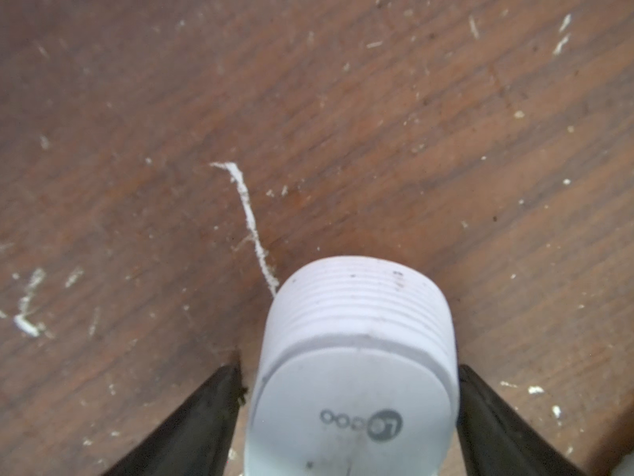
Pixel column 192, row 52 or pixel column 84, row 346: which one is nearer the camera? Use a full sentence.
Looking at pixel column 192, row 52 and pixel column 84, row 346, what sits nearer the lens is pixel column 192, row 52.
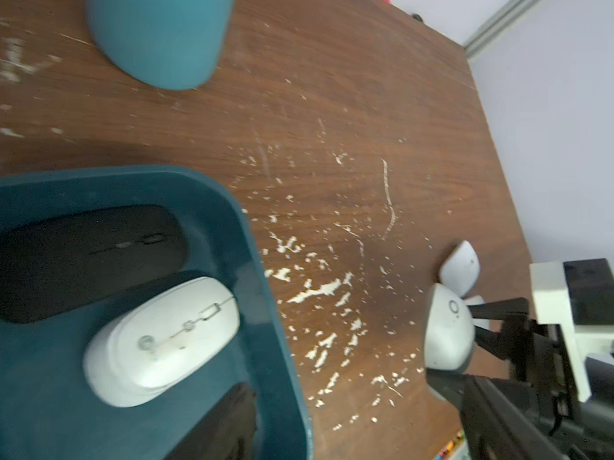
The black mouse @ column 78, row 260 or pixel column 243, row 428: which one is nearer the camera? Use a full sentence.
Looking at the black mouse @ column 78, row 260 and pixel column 243, row 428, what sits nearer the lens is pixel column 243, row 428.
